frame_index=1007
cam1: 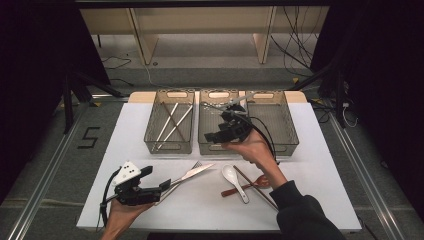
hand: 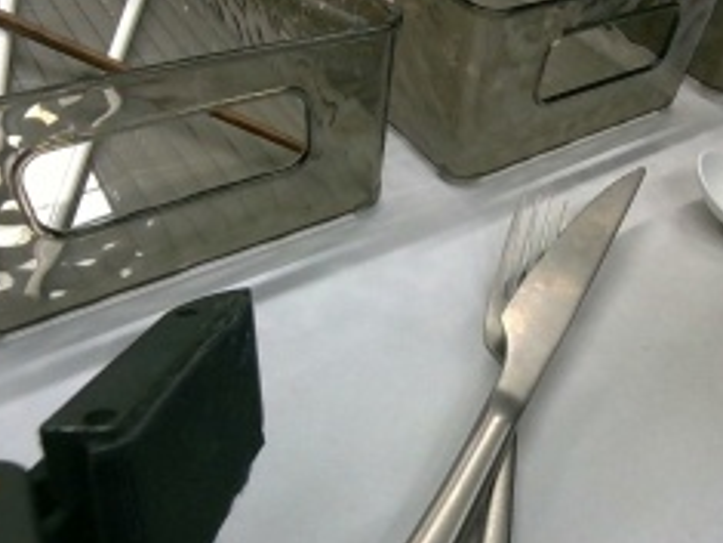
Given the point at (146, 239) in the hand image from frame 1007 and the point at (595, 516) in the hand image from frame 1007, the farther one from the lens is the point at (146, 239) in the hand image from frame 1007.
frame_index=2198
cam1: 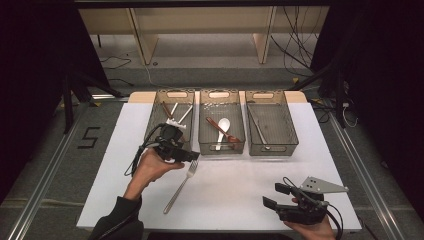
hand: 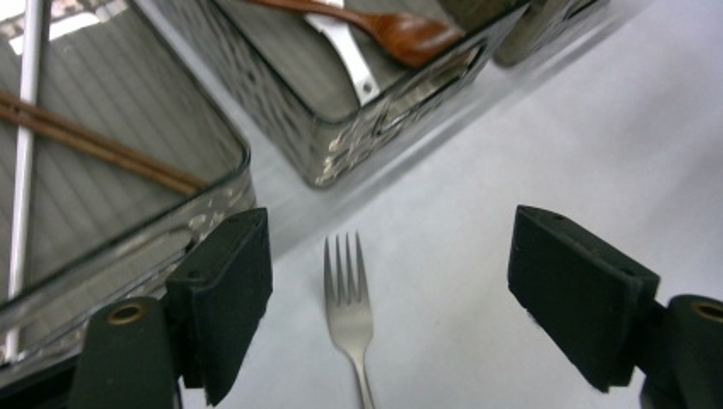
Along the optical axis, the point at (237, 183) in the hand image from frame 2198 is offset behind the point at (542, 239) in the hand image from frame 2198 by 57 mm.
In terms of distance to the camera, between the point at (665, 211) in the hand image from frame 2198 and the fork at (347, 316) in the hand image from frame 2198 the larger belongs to the point at (665, 211) in the hand image from frame 2198.
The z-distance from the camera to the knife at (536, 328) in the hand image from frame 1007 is 206 mm.
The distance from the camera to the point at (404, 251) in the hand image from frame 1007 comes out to 251 mm.
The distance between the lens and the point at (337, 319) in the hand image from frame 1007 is 227 mm.
